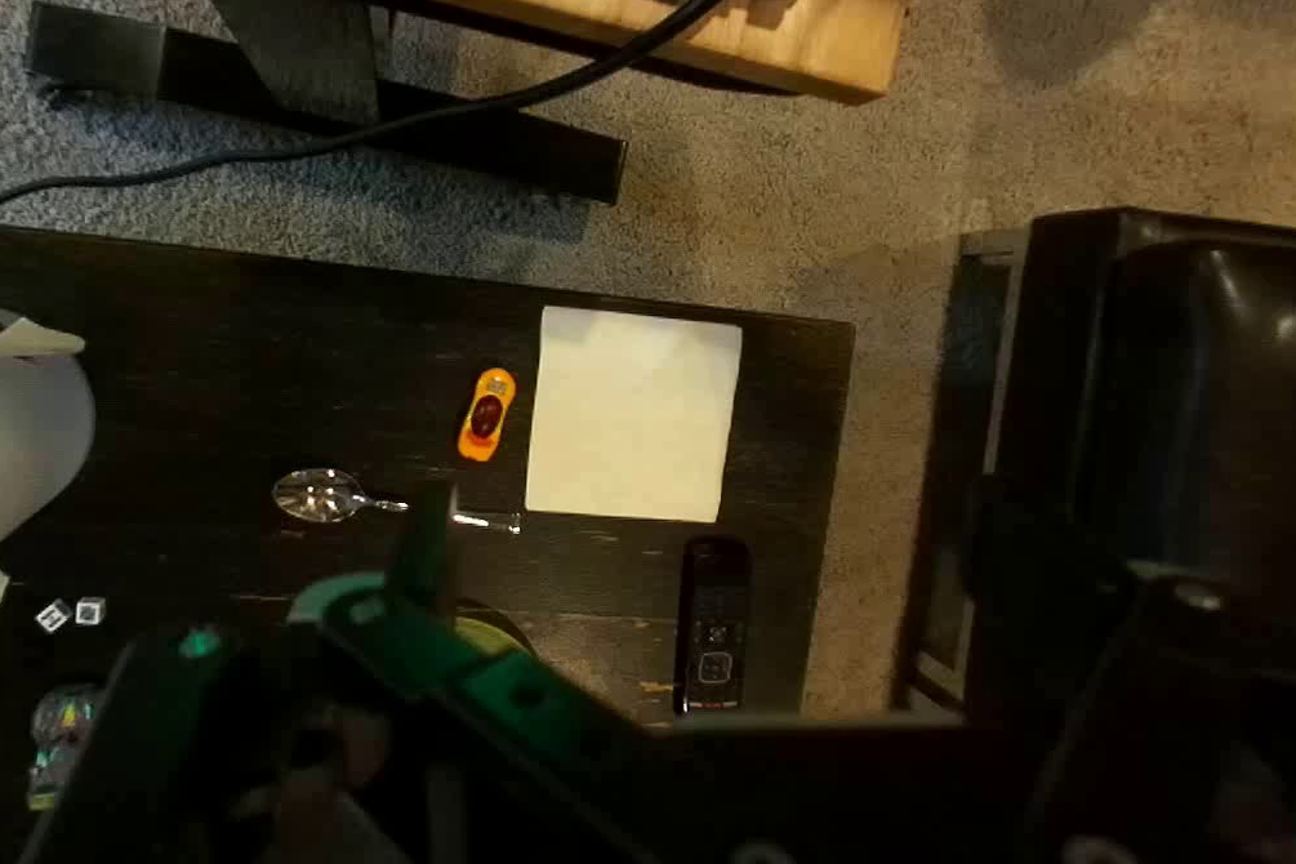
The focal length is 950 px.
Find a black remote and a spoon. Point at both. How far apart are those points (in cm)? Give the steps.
Black remote: at (715, 595), depth: about 78.4 cm
Spoon: at (319, 494), depth: about 74.0 cm
Gap in the image plane: about 33.0 cm
Depth gap = 78.4 - 74.0 = 4.4 cm
Distance = sqrt(gap in the image plane^2 + depth gap^2) = sqrt(33.0^2 + 4.4^2) = 33.3 cm
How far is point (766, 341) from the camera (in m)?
0.79
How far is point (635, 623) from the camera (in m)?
0.79
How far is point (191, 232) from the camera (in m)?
1.09
